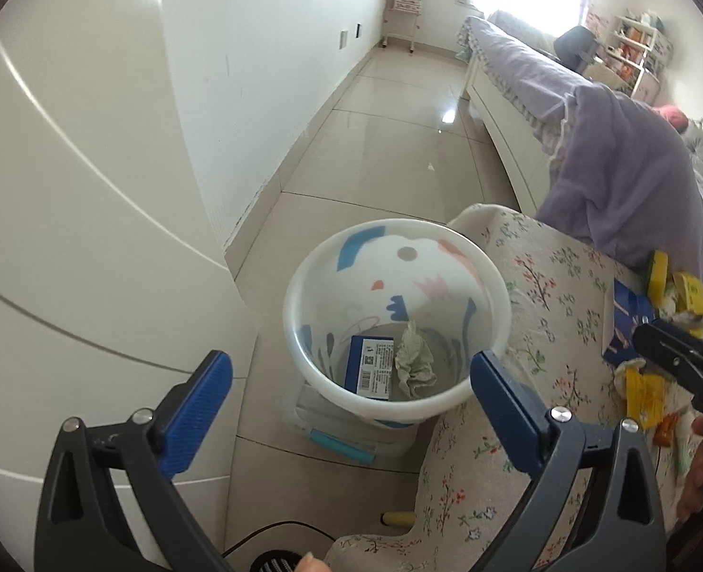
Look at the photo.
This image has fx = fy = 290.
- the point at (482, 80) depth value: 103.3 centimeters
- the point at (350, 395) camera range: 18.6 centimeters
- the point at (366, 214) to the point at (266, 76) depth separation: 25.8 centimeters
- depth to the point at (240, 288): 57.0 centimeters
- the point at (240, 288)–the point at (593, 312) distance: 59.2 centimeters
- the point at (593, 312)-the point at (250, 204) closer to camera: the point at (593, 312)
